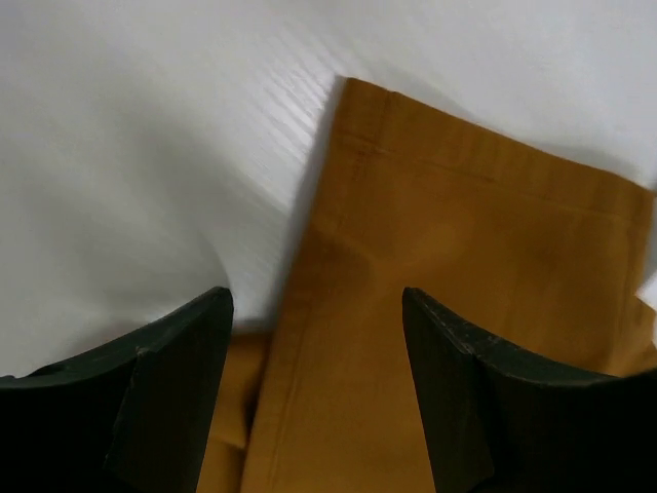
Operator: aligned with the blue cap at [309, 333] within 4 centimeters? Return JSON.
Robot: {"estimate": null}
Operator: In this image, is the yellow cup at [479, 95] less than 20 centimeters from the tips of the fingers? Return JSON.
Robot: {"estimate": null}
